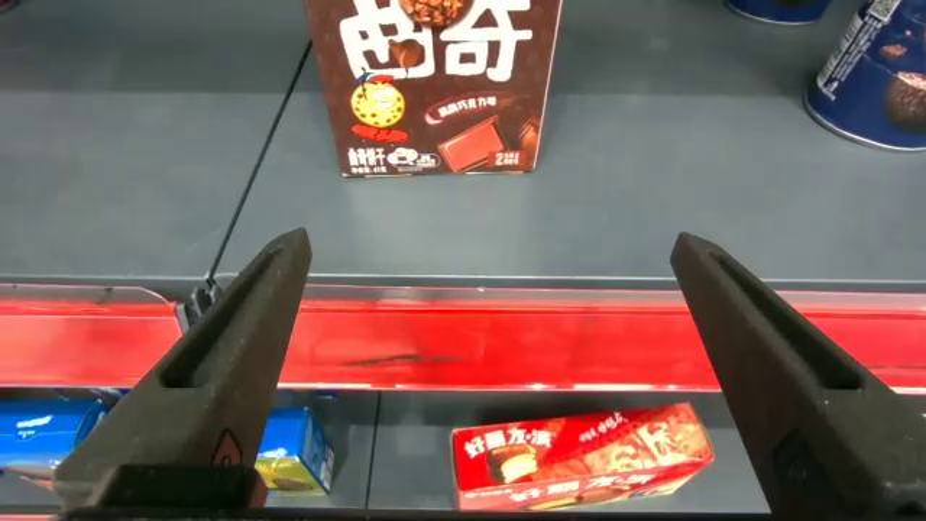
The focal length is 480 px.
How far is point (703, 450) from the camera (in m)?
0.432
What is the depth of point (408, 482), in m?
0.519
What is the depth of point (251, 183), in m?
0.223
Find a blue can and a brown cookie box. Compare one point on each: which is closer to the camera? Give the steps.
Blue can: pixel (883, 80), depth ≈ 21.7 cm
Brown cookie box: pixel (433, 87), depth ≈ 18.6 cm
Comparison: 18.6 < 21.7
Answer: brown cookie box
